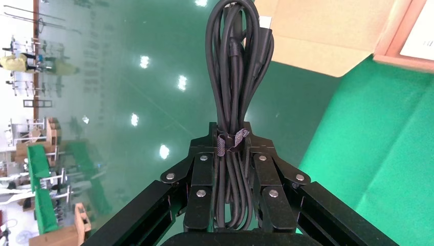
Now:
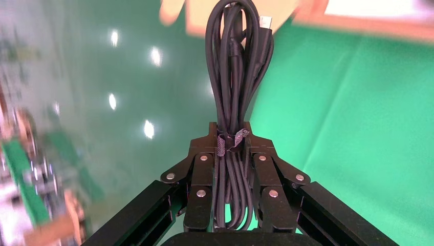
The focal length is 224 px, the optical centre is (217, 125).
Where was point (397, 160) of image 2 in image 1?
out of view
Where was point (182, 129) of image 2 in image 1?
hidden
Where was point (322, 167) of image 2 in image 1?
[385, 191]
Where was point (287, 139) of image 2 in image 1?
[350, 162]
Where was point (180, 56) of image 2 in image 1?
hidden
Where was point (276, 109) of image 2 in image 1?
[342, 133]
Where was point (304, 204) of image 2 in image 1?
on the gripper
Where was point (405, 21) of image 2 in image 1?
out of view
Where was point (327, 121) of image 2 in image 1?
[394, 148]
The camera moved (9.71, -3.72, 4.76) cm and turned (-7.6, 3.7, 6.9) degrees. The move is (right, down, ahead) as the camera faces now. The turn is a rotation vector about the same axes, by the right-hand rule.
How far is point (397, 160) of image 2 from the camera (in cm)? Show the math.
Same point in image 1: out of view, so can't triangulate
Estimated depth ~ 27.1 cm
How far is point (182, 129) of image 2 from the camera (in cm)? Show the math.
Same point in image 1: hidden, so can't triangulate
Estimated depth ~ 50.0 cm
